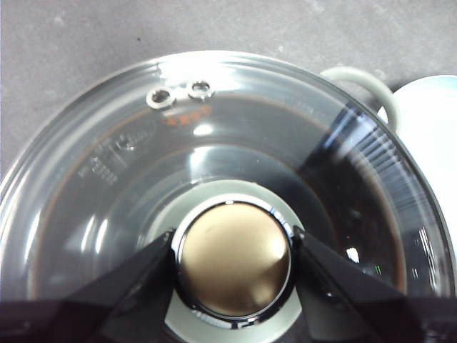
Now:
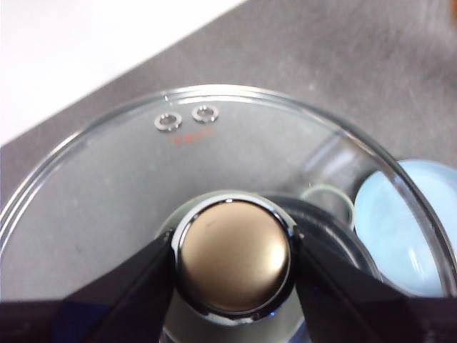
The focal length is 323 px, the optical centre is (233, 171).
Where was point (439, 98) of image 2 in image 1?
out of view
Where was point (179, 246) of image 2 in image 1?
moved
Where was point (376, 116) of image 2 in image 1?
[418, 12]
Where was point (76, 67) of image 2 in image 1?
out of view
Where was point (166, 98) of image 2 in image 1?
moved
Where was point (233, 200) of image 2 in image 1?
moved
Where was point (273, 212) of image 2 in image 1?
moved
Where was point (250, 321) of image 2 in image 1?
moved
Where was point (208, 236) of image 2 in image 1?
moved
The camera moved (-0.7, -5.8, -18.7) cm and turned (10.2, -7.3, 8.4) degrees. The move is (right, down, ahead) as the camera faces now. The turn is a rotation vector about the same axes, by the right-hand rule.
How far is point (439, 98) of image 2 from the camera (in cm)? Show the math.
In image 1: out of view, so can't triangulate
Depth ≈ 58.5 cm
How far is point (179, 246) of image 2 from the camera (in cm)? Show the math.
In image 1: it moved, so can't triangulate
Depth ≈ 10.8 cm
